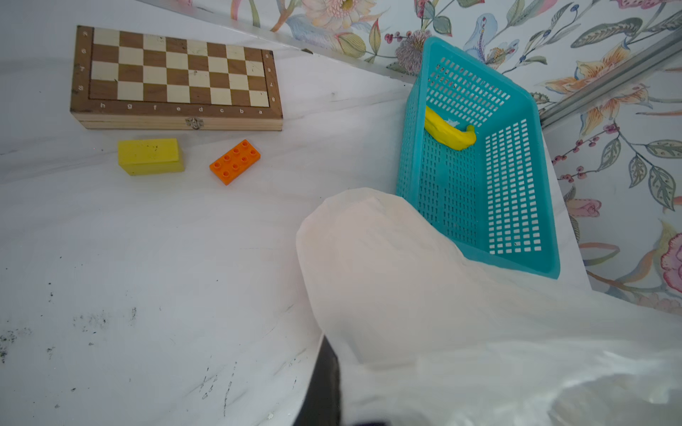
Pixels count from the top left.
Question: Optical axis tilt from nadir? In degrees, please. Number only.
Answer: 26

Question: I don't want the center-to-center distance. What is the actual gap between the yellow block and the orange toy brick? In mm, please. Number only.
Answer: 29

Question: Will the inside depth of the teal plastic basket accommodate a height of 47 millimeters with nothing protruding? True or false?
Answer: True.

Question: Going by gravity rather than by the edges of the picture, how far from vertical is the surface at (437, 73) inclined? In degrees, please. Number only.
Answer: 12

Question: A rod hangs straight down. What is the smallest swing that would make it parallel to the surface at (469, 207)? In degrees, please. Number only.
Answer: 89

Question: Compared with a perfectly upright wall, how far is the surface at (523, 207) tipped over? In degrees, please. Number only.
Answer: 16

